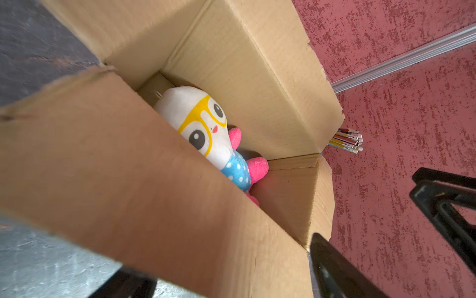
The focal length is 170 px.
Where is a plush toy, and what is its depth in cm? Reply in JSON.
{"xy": [186, 106], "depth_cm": 19.7}
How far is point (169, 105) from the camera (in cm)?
19.3
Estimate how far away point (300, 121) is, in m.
0.219
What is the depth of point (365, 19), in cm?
47.9
